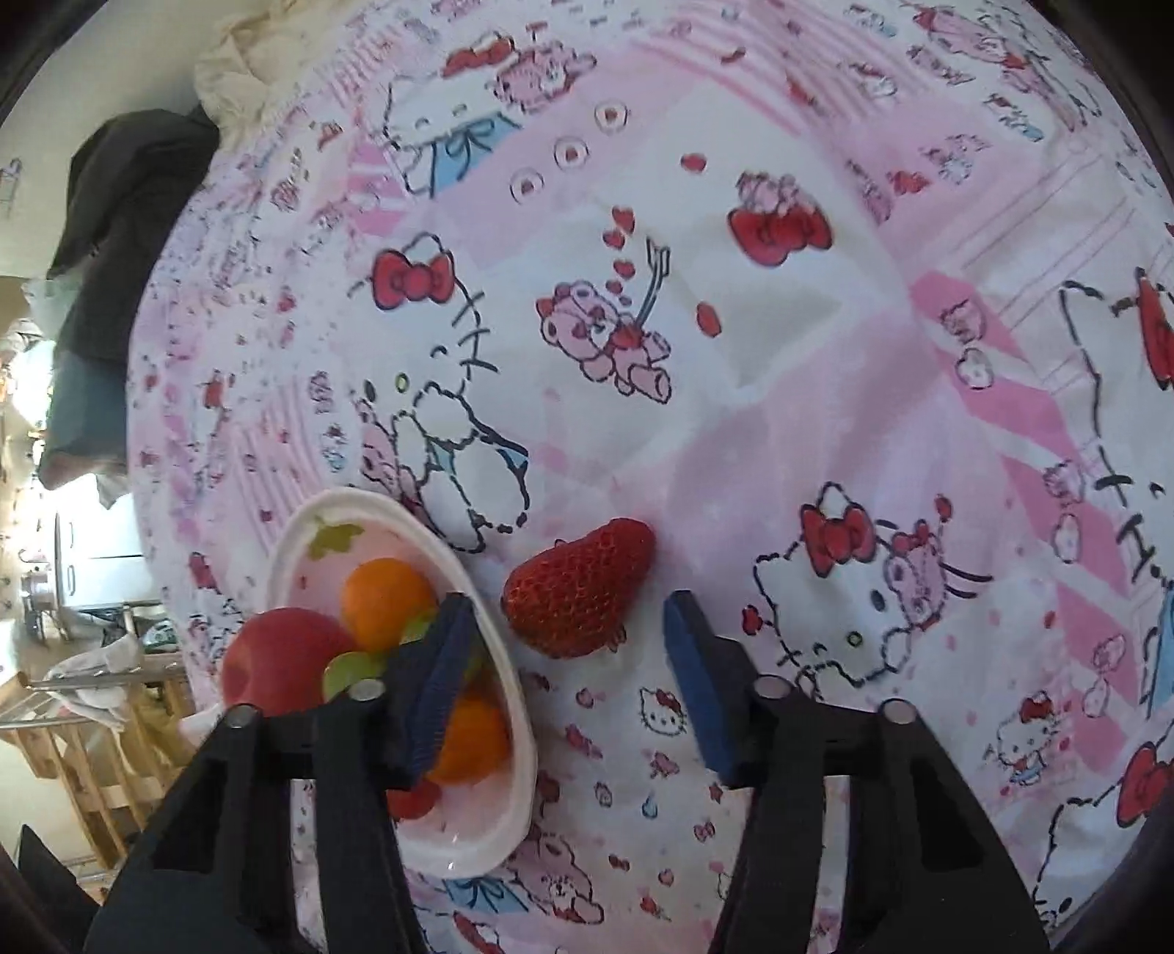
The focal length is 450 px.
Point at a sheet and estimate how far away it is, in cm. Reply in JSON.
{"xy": [808, 289], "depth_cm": 9.9}
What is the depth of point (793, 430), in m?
0.107
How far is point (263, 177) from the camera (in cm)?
29.4
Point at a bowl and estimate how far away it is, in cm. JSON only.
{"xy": [475, 829], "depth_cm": 15.9}
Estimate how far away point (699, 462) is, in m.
0.121
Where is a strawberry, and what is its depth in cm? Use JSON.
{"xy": [569, 601], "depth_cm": 12.1}
